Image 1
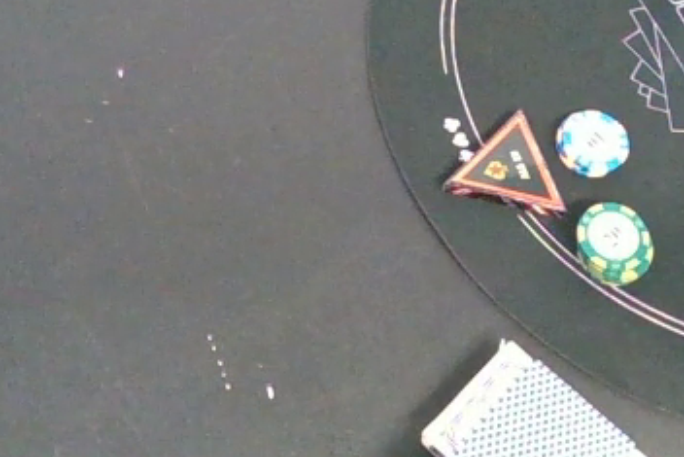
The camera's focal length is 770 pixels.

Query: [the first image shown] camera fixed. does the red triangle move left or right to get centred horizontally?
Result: left
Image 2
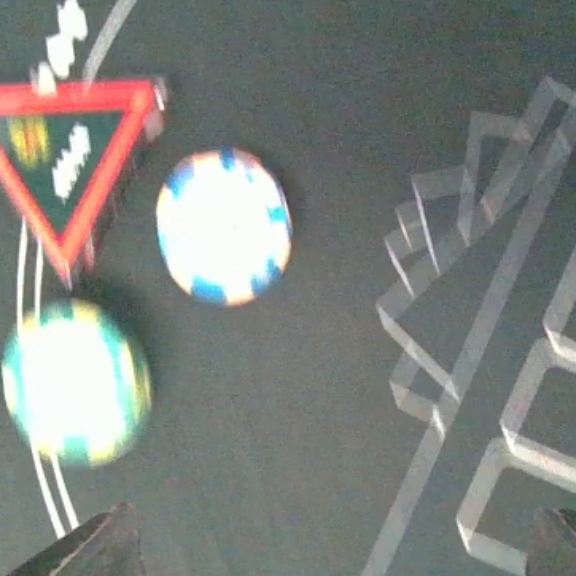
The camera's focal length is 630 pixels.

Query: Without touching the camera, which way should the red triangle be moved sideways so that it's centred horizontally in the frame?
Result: right
